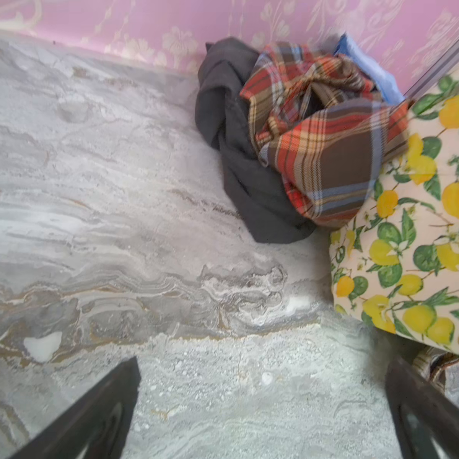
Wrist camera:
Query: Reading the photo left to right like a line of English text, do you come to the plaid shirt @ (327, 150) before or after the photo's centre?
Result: after
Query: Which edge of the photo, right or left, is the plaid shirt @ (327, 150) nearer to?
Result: right
